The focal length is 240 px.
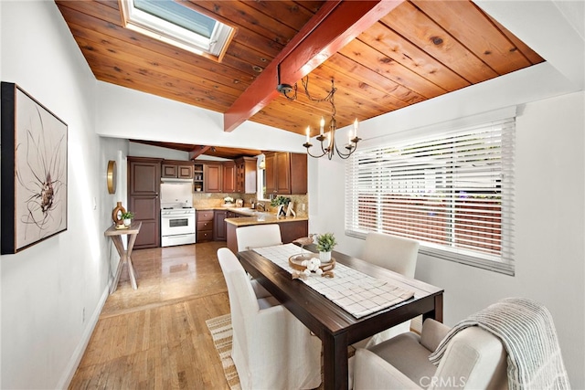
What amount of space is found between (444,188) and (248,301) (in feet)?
6.39

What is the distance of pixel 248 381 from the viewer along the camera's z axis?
1.49 metres

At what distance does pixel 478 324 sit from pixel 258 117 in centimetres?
308

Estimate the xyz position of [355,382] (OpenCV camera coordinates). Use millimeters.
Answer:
(308, 923, 1167)

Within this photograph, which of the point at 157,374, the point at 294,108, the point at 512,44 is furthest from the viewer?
the point at 294,108

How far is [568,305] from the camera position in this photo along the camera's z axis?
4.98 ft

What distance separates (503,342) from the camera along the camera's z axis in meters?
0.77

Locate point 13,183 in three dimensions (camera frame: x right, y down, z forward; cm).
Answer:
(-116, -5, 98)

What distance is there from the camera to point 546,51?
1144mm

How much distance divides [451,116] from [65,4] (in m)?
2.93

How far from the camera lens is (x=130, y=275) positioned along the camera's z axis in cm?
324

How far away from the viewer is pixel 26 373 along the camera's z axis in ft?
3.72

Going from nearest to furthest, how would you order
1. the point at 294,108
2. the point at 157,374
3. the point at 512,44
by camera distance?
the point at 512,44 → the point at 157,374 → the point at 294,108

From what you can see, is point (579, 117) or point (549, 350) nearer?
point (549, 350)

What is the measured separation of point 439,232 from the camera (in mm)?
2227

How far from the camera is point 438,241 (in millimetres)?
2236

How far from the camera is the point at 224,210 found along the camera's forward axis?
6.07 meters

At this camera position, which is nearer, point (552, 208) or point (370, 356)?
point (370, 356)

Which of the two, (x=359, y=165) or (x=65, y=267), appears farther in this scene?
(x=359, y=165)

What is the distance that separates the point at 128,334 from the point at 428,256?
292 cm

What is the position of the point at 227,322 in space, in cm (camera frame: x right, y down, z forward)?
(-66, 129, 239)

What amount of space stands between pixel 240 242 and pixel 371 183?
1733 millimetres

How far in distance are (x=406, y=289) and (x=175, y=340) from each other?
2.01 meters
